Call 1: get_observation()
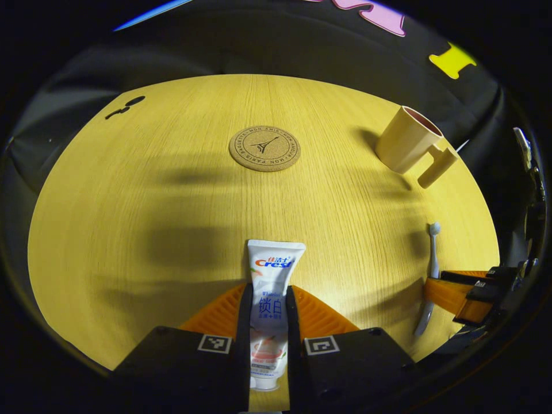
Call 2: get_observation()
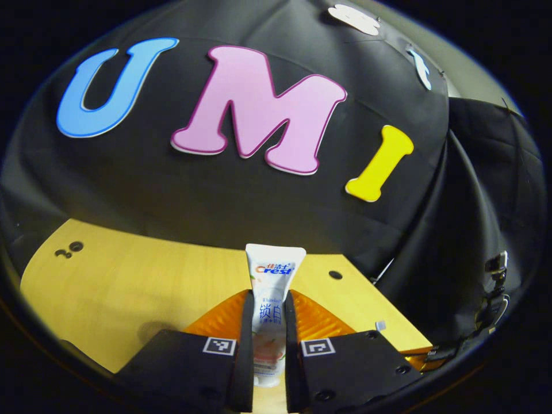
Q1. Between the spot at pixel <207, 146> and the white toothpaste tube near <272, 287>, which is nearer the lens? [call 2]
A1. Of the white toothpaste tube near <272, 287> and the spot at pixel <207, 146>, nearest the camera position is the white toothpaste tube near <272, 287>.

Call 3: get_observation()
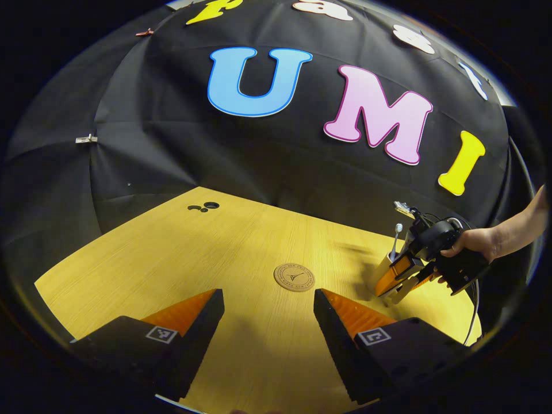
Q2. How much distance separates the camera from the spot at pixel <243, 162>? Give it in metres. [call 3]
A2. The spot at pixel <243, 162> is at a depth of 0.610 m.

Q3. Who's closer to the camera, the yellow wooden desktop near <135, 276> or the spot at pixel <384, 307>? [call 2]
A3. Comparing the yellow wooden desktop near <135, 276> and the spot at pixel <384, 307>, the smaller distance from the camera belongs to the yellow wooden desktop near <135, 276>.

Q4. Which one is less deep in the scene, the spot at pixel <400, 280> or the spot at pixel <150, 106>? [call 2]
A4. The nearer to the camera, of the spot at pixel <400, 280> and the spot at pixel <150, 106>, is the spot at pixel <150, 106>.

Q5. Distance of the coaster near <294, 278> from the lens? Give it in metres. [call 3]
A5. In camera coordinates, the coaster near <294, 278> has a depth of 0.360 m.

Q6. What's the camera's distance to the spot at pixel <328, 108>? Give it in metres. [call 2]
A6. The spot at pixel <328, 108> sits 0.398 m from the camera.

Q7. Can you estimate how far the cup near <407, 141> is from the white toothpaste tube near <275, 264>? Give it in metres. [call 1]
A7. The 3D distance between the white toothpaste tube near <275, 264> and the cup near <407, 141> comes to 0.249 m.

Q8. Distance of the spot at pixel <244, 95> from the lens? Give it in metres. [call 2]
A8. From the lens, the spot at pixel <244, 95> is about 0.336 m away.

